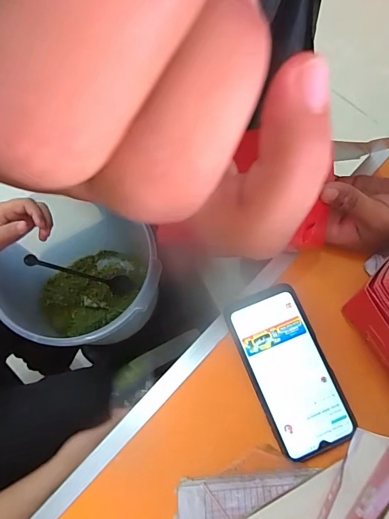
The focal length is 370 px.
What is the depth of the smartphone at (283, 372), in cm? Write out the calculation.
Edges: (253, 294), (326, 450)
Physical size across the line of sight ≈ 17.2 cm
Size in pixels = sqrt((326 - 253)^2 + (450 - 294)^2) = 172 px
Distance = focal length * physical size / size in pixels = 370 * 17.2 / 172 = 37.0 cm
